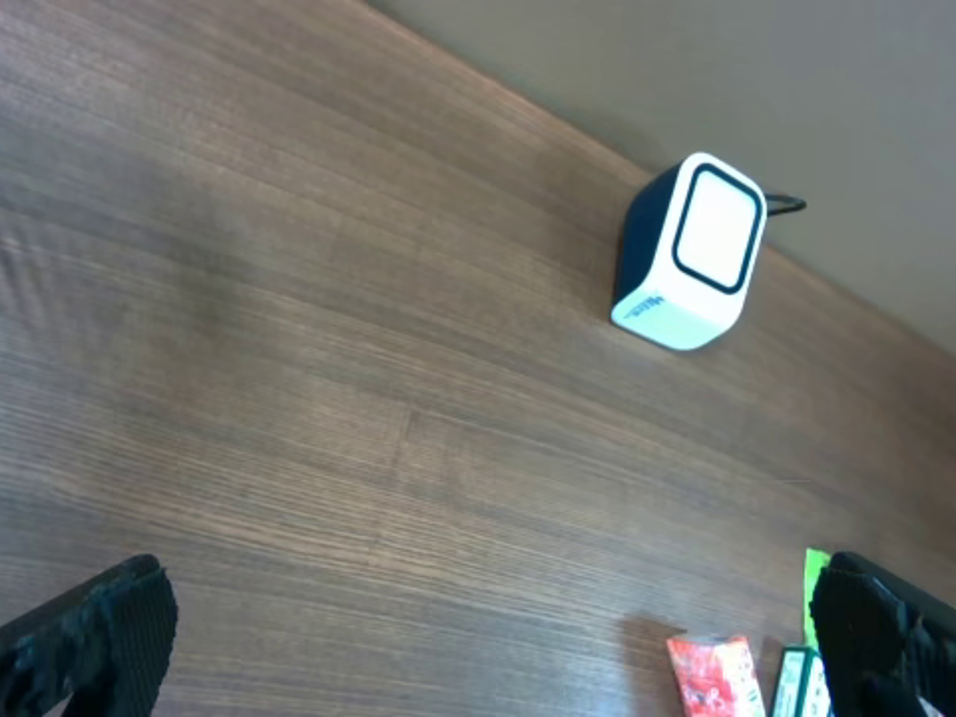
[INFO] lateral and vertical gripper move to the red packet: right: 0.137 m; down: 0.277 m
